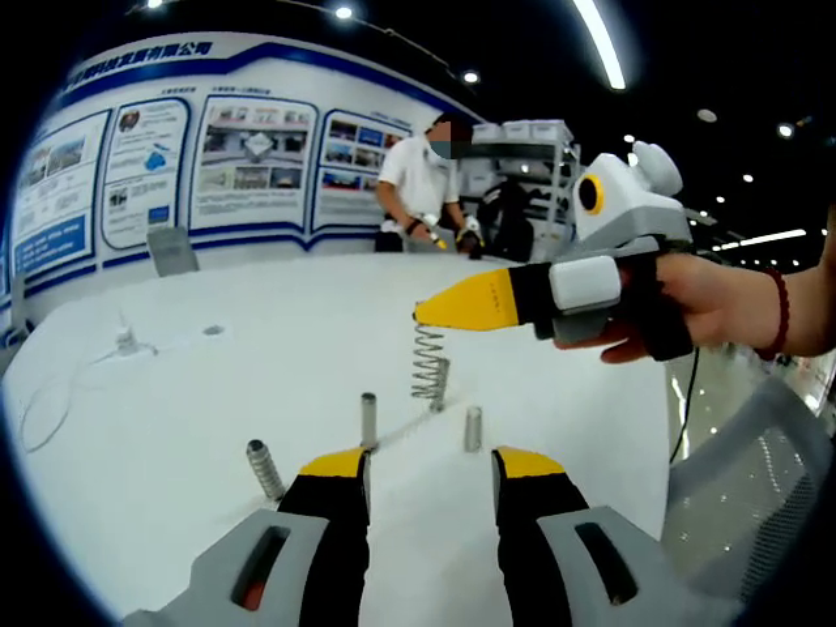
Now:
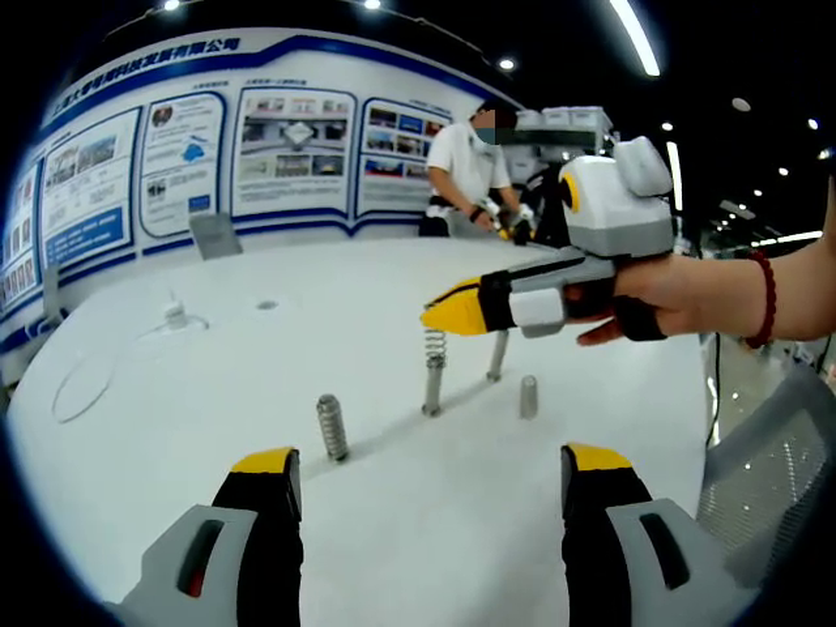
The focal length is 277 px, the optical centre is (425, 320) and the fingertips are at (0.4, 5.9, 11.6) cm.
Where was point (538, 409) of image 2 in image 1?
[484, 442]
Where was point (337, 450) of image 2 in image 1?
[274, 491]
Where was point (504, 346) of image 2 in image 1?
[445, 377]
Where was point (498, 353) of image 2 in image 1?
[441, 383]
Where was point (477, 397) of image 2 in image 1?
[418, 430]
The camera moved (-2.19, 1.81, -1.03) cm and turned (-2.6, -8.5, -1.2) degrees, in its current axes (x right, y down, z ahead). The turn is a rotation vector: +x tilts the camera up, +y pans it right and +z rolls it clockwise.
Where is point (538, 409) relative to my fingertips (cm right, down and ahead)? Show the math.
In image 1: (484, 442)
Lens distortion: small
Corrected for the turn = (484, 442) rotated by (2.6, 8.5, 1.2) degrees = (525, 434)
Parallax in y = 434 − 409 = 25 px
Pixels from centre = 434 − 320 = 114 px
Depth = (focal length × move down − pixels from centre × move ahead) / parallax = (277 × 1.81 − 114 × (-1.03)) / 25 = (501.37 − (-117.42)) / 25 = 618.79 / 25 = 24.8 cm
Right of the camera ≈ 11.1 cm
Down from the camera ≈ 8.8 cm
Offset = (right, down, depth) − fingertips = (11.1, 8.8, 24.8) − (0.4, 5.9, 11.6) = (10.7, 2.9, 13.2) cm
Would the fingertips close on that exact spot? no
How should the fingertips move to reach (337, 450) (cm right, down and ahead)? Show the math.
In image 1: (274, 491)
Lens distortion: too large to triangulate
Estimated depth ≈ 17.4 cm
Right of the camera ≈ -6.2 cm
Down from the camera ≈ 9.2 cm
Offset = (right, down, depth) − fingertips = (-6.2, 9.2, 17.4) − (0.4, 5.9, 11.6) = (-6.6, 3.3, 5.8) cm
Would the fingertips close on that exact spot? no
